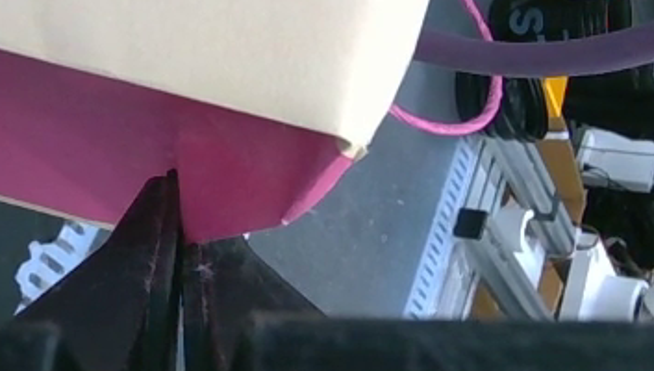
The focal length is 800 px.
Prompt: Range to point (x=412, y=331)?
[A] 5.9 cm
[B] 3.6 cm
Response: B

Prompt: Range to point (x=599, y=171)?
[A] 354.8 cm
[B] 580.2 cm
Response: A

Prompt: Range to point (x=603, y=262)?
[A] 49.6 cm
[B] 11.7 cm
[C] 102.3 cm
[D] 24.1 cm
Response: C

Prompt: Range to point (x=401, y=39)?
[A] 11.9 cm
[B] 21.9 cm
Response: A

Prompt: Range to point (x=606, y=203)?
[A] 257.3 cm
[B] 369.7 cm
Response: B

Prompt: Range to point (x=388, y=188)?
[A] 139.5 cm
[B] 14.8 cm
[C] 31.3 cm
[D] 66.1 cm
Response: D

